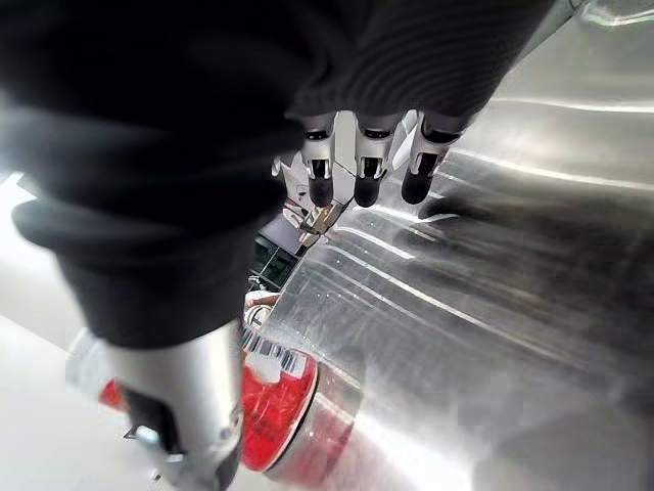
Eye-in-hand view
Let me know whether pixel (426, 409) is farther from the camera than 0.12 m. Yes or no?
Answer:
yes
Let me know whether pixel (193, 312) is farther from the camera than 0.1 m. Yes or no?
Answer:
no
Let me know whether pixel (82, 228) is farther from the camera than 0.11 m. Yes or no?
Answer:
no
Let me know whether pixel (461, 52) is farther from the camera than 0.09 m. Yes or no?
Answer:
no
